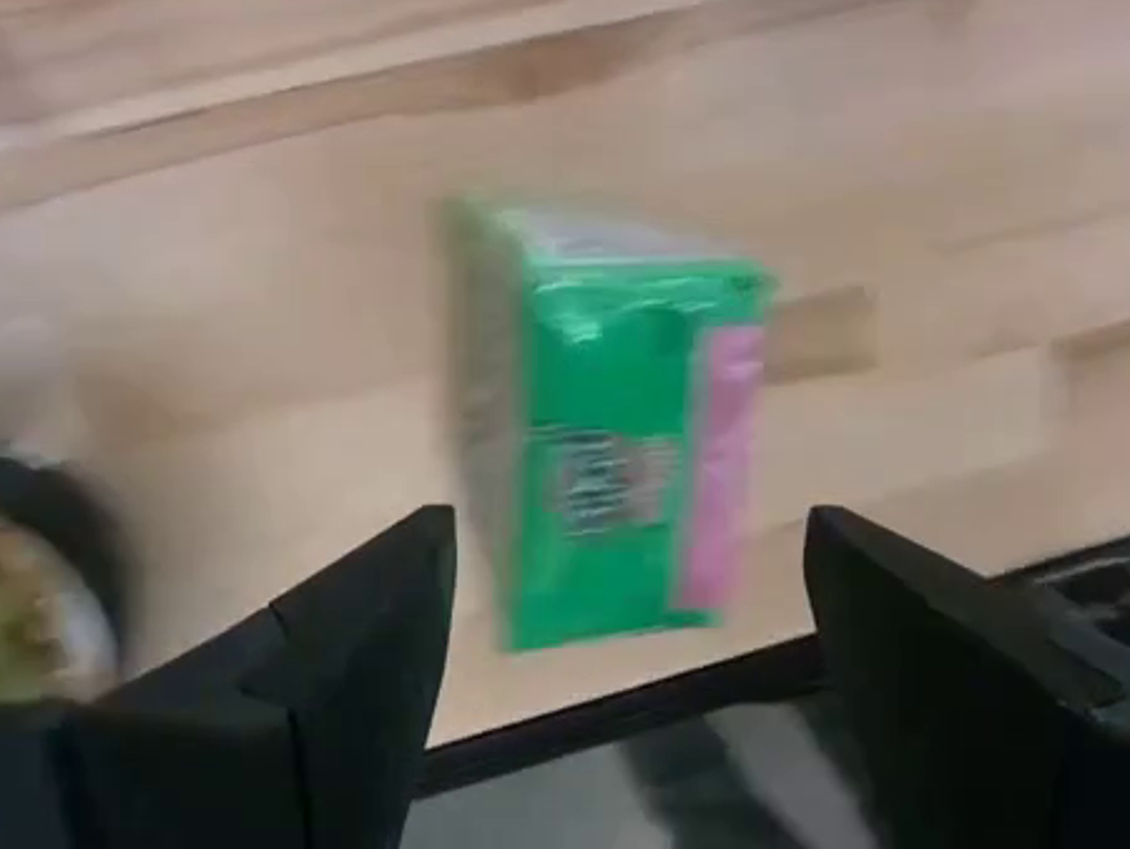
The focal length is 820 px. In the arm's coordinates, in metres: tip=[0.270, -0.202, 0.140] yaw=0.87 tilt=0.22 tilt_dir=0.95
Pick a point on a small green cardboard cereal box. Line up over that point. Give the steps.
Small green cardboard cereal box: pixel (601, 423)
Spot straight below the gripper: (586, 456)
Offset right in the image ~ 0.003 m
Offset up in the image ~ 0.006 m
Image right, in the arm's axes = (cos(yaw), sin(yaw)) = (cos(0.87), sin(0.87)) = (0.645, 0.764)
Image up, in the arm's axes = (-sin(yaw), cos(yaw)) = (-0.764, 0.645)
Move = offset right * image right + offset up * image up = 0.003 * (0.645, 0.764) + 0.006 * (-0.764, 0.645) = (-0.003, 0.006) m
New position = tip + move = (0.270, -0.202) + (-0.003, 0.006) = (0.267, -0.196) m
Length of the move = sqrt((-0.003)**2 + 0.006**2) = 0.007 m
Already lined up (within 0.02 m)? 0.007 < 0.02, so yes
